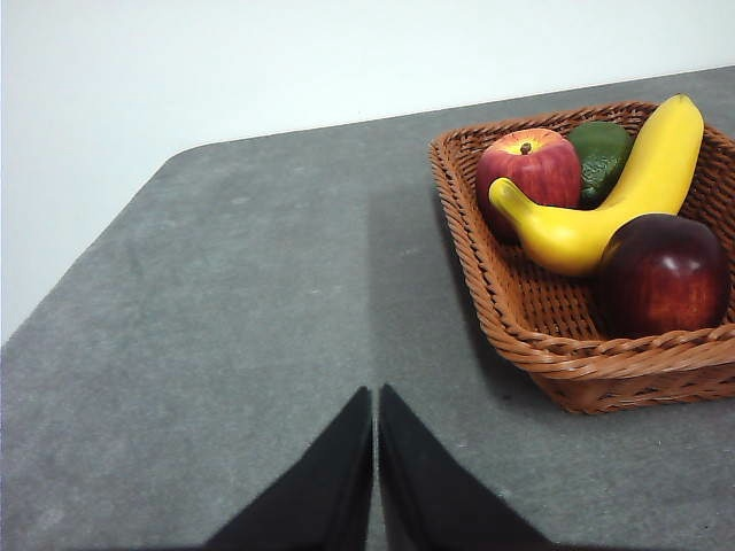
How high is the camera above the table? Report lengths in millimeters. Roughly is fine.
207 mm.
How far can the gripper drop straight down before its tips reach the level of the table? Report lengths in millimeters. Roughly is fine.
115 mm.
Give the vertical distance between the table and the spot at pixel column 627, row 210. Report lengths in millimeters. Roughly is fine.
53 mm.
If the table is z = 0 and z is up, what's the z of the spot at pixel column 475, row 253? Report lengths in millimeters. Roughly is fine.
60 mm.
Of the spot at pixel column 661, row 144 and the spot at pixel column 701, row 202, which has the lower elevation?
The spot at pixel column 701, row 202.
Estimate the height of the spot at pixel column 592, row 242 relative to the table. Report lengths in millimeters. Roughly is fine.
47 mm.
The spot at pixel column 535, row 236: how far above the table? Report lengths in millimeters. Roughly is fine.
53 mm.
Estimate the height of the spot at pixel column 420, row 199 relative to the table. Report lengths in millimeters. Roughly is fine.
0 mm.
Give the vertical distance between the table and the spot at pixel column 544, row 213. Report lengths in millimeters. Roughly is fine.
63 mm.
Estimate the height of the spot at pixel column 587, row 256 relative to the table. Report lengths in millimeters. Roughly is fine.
39 mm.
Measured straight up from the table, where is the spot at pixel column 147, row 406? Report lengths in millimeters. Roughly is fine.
0 mm.
